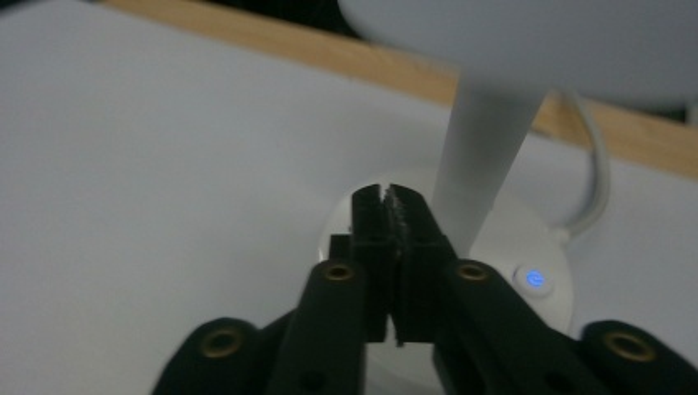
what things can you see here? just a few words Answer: white lamp-like stand, cable, wooden strip, black gripper
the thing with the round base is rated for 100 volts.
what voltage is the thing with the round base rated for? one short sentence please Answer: it's rated for 100 volts.
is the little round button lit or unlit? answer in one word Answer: lit
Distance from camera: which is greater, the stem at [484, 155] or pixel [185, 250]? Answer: Pixel [185, 250].
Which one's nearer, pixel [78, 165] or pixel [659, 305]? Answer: Pixel [659, 305].
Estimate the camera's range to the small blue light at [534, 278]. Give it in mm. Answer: Approx. 152 mm.
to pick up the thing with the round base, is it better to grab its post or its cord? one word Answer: post
